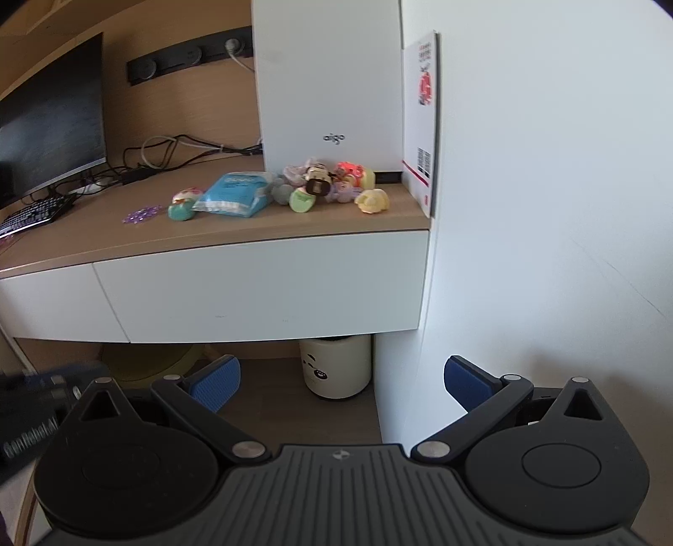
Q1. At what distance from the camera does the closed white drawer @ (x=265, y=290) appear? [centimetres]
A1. 39.7 cm

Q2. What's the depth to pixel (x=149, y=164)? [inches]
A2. 29.3 in

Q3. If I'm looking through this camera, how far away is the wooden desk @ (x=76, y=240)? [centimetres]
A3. 37.8 cm

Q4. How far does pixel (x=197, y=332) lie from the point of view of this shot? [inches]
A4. 16.9 in

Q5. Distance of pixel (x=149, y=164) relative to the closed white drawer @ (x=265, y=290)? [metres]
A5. 0.675 m

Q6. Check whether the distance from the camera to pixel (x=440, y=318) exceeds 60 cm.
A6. no

